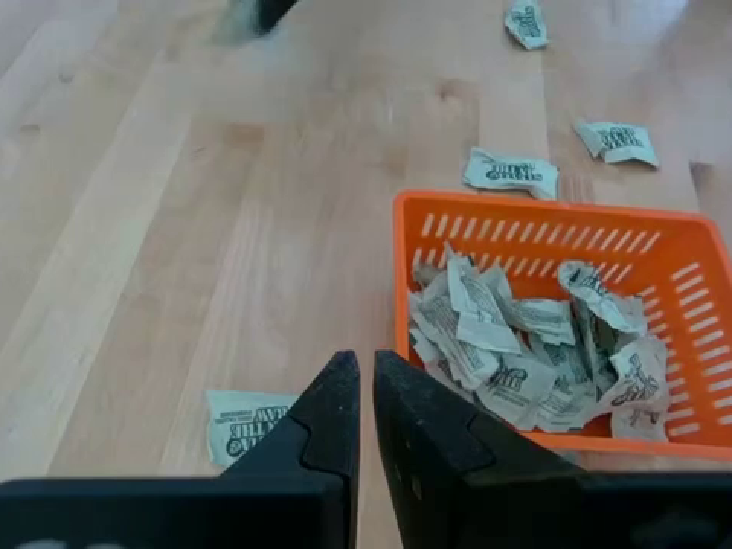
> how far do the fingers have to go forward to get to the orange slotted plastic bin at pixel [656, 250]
14.0 cm along the approach axis.
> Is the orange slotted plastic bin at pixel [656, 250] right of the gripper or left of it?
Looks like right.
